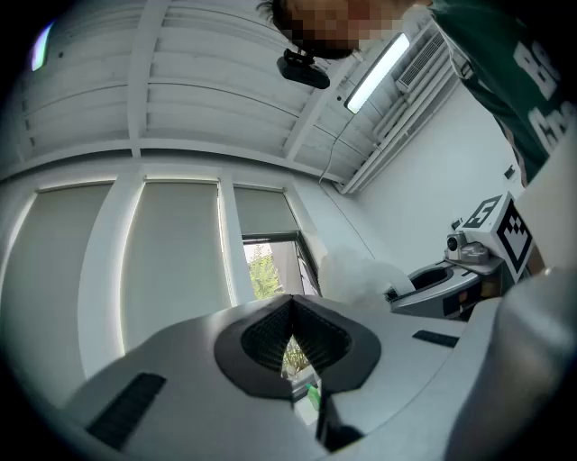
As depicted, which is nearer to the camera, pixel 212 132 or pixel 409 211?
pixel 212 132

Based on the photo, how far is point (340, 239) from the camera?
4.674 feet

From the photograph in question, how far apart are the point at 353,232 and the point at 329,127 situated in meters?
1.434

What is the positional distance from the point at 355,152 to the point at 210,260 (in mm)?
2553

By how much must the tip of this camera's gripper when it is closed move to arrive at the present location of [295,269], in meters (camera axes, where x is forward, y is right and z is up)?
(1.394, 0.063, -0.403)

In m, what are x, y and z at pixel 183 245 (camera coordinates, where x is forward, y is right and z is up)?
(0.838, -0.761, -0.115)

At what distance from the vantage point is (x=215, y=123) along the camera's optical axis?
3.504 feet

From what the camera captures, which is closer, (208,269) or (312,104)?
(208,269)

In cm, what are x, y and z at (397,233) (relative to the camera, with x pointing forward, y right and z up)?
(185.8, 173.8, -6.7)

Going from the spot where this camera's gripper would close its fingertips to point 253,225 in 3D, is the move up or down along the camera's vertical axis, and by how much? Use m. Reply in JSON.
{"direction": "up", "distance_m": 0.091}

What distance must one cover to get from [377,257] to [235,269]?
1.697 meters

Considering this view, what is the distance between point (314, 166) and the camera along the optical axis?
2007 millimetres

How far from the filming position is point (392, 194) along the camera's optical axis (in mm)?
1912

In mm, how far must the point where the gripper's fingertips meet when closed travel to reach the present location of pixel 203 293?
905

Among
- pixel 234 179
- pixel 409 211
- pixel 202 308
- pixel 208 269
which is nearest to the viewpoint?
pixel 202 308

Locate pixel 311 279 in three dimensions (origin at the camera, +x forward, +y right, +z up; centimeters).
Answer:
(132.4, 22.8, -50.9)

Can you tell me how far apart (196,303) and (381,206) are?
2699mm

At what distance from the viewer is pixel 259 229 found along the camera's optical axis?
1.276 metres

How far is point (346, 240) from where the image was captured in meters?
1.470

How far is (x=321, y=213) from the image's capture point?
1542mm

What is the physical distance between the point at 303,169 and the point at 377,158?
4.028 ft

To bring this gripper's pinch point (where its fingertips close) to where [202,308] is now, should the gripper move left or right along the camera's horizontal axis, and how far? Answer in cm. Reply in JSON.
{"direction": "left", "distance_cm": 53.7}

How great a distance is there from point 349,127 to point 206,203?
206.4 centimetres

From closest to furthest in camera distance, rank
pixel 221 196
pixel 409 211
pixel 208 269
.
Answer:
pixel 208 269, pixel 221 196, pixel 409 211

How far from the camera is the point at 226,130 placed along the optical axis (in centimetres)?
117.0

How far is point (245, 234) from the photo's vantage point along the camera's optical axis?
117.9 centimetres

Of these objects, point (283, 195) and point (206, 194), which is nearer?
point (206, 194)
